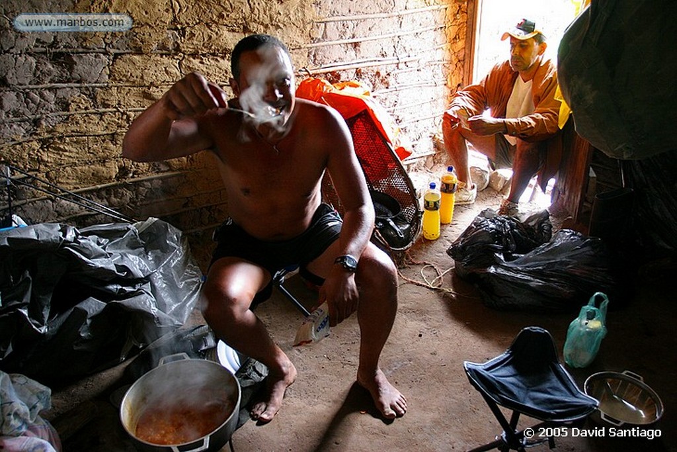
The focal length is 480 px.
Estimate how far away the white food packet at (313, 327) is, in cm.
194.8
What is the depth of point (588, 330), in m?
2.48
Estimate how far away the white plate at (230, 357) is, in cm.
244.7
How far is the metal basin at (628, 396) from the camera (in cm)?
221.3
